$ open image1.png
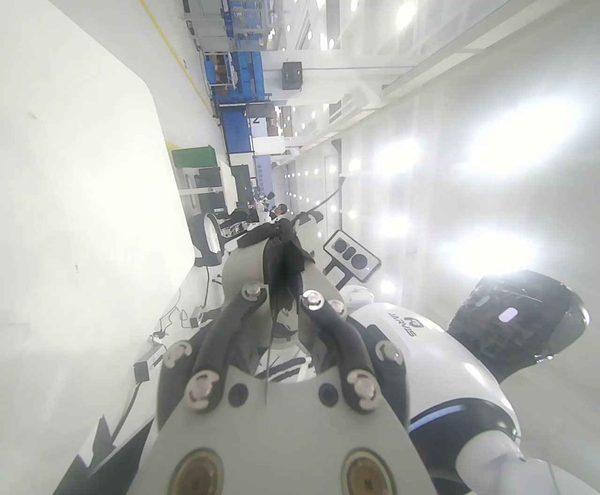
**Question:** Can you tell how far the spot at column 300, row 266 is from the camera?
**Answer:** 4.7 in

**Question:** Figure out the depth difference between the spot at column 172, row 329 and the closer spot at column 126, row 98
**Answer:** 56.9 in

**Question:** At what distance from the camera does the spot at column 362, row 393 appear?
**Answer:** 2.4 in

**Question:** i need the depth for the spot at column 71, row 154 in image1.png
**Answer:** 13.2 in

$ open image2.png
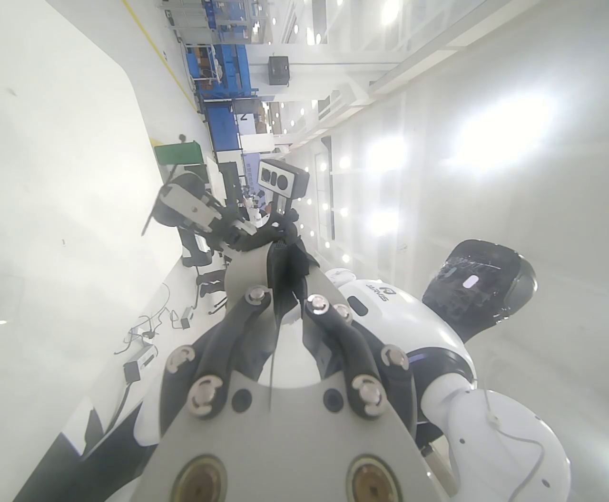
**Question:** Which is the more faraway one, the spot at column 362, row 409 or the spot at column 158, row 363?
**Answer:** the spot at column 158, row 363

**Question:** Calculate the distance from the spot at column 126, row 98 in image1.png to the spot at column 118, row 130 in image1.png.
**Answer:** 4.9 in

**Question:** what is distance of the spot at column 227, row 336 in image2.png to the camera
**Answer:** 3.1 in

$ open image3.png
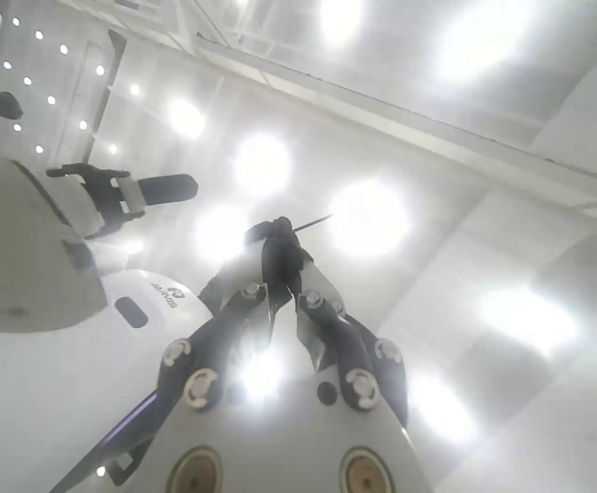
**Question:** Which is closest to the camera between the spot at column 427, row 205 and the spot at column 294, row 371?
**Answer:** the spot at column 427, row 205

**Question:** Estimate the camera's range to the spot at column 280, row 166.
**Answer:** 101.7 in

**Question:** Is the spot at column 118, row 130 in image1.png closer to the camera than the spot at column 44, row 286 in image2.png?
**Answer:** nope

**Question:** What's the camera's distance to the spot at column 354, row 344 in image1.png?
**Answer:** 2.9 in

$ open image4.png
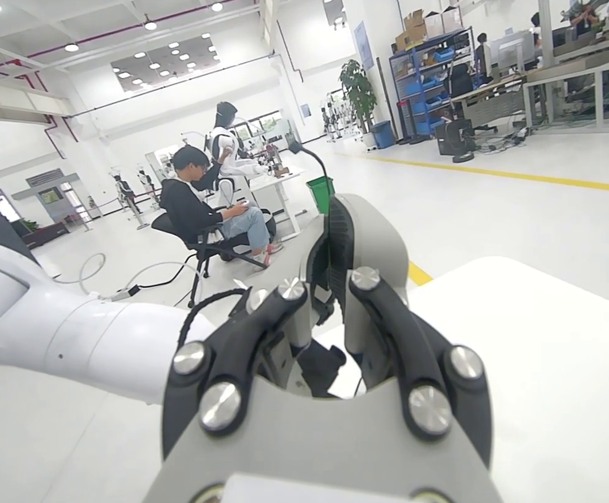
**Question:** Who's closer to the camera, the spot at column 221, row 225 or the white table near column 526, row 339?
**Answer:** the white table near column 526, row 339

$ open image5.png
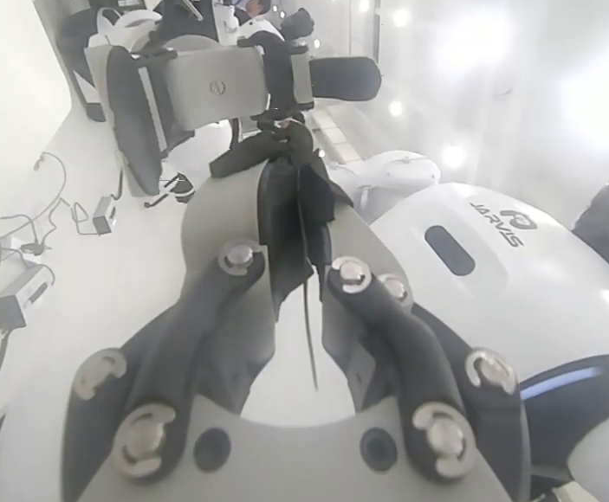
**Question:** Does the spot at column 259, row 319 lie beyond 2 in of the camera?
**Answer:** yep

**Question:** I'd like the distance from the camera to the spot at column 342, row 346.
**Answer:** 3.7 in

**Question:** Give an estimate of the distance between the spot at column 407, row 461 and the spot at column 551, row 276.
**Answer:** 14.2 in

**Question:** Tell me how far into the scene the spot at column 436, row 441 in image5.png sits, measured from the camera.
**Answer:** 2.7 in

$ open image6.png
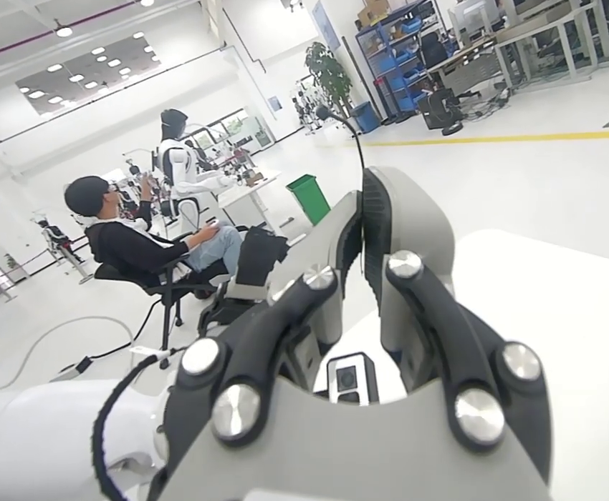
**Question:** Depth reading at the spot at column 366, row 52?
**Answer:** 167.8 in

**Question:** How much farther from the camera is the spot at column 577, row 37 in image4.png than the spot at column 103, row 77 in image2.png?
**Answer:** 86.1 in

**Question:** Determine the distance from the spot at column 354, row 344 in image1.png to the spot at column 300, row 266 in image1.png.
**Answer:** 2.1 in

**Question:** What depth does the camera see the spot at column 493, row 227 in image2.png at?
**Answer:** 103.6 in

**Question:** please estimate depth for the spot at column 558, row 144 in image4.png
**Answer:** 97.2 in

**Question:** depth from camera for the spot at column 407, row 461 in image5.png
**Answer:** 2.7 in

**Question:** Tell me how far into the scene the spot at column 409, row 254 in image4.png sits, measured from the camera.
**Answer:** 74.2 in

